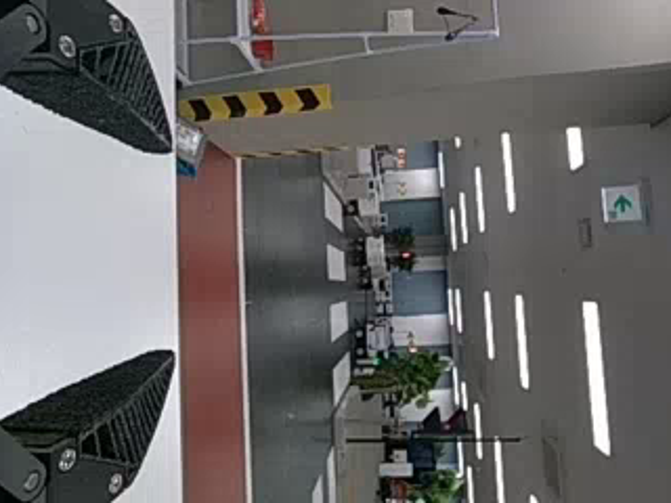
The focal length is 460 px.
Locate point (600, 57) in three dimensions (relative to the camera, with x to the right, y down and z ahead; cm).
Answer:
(120.8, -88.3, 202.3)

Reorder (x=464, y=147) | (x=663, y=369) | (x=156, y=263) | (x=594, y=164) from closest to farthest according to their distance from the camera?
(x=156, y=263), (x=663, y=369), (x=594, y=164), (x=464, y=147)

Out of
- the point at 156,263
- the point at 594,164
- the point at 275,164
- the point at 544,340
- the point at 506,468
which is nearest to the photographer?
the point at 156,263

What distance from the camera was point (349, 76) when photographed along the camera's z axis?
2.210 m

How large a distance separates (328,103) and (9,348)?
2.076m

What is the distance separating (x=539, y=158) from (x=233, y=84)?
390.6cm

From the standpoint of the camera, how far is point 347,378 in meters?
8.018

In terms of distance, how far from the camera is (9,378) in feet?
1.135

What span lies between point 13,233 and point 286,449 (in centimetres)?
413.0

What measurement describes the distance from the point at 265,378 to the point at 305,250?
6.588ft

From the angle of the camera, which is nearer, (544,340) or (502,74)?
(502,74)

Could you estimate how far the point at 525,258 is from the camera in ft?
19.209

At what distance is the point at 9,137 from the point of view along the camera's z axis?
14.22 inches

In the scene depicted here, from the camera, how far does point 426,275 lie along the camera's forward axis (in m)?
9.641

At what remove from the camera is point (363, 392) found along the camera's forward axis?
8.651 meters

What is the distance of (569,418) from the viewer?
4.532 metres

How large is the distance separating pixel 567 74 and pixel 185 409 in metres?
2.473

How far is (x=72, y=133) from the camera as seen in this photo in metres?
0.429

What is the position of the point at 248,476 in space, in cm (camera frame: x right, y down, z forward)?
(-60.5, 157.2, 317.7)

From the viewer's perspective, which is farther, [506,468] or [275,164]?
[506,468]

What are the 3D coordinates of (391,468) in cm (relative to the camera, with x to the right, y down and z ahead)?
(120.9, 471.2, 982.5)

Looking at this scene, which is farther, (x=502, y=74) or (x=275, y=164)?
(x=275, y=164)

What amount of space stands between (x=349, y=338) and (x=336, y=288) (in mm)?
1490
